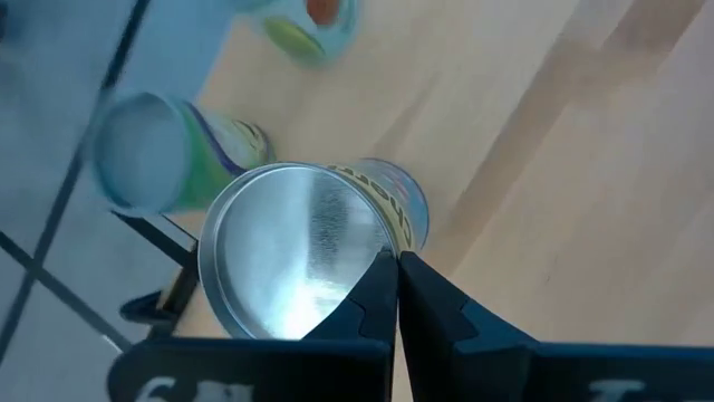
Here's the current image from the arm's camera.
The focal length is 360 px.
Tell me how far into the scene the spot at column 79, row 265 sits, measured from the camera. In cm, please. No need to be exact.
164 cm
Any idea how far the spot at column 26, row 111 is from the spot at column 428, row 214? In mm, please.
2222 mm
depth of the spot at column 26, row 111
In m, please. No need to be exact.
1.68 m
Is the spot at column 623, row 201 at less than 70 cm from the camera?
yes
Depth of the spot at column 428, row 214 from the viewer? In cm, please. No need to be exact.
22 cm
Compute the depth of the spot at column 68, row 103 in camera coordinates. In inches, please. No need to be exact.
63 in
